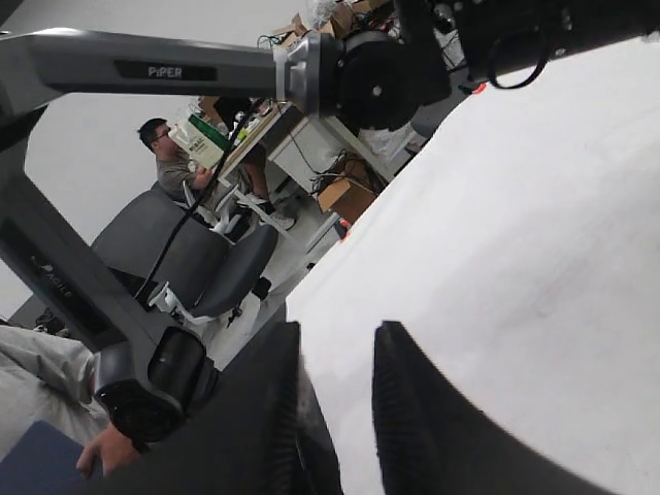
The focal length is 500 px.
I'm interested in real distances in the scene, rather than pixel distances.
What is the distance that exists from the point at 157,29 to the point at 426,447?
147.07 inches

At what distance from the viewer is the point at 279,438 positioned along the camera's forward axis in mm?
82

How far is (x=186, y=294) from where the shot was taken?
234.2 cm

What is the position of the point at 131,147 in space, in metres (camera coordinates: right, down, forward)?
(-1.417, -0.541, 3.500)

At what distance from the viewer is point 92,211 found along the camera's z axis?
11.627ft

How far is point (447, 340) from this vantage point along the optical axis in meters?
0.404

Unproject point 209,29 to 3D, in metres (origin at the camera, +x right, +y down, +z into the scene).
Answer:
(-0.845, -1.308, 3.373)

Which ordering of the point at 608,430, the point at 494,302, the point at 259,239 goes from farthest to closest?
the point at 259,239 > the point at 494,302 > the point at 608,430

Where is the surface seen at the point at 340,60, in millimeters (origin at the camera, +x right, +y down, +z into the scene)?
(3, -118, 359)

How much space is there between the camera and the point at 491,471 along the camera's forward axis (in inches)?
2.71

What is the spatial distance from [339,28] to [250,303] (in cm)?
145.2

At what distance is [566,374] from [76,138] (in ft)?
12.264

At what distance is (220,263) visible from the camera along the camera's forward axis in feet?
8.200

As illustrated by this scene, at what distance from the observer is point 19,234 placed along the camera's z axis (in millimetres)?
405

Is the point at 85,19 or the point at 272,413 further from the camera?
the point at 85,19

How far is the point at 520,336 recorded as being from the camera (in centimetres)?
35.0

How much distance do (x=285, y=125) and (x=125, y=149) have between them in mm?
1462

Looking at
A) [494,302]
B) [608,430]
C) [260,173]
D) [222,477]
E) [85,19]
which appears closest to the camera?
[222,477]

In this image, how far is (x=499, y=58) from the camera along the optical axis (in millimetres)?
315

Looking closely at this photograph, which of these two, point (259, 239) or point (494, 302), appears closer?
point (494, 302)

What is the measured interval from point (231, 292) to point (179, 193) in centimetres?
112.0

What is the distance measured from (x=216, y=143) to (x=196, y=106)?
32.53 inches

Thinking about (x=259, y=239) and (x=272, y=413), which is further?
(x=259, y=239)
